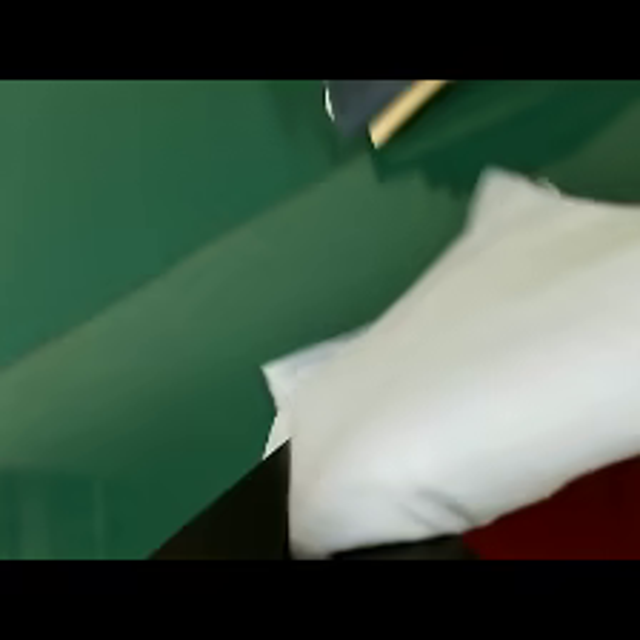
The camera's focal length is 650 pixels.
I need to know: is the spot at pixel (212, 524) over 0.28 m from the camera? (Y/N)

N

